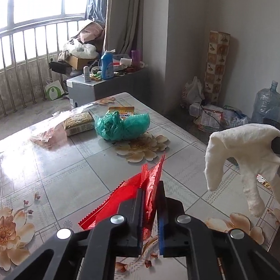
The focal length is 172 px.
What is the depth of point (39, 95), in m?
1.86
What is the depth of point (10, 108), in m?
1.61
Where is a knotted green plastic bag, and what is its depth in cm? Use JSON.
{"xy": [122, 126], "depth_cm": 34.4}
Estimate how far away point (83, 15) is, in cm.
171.3
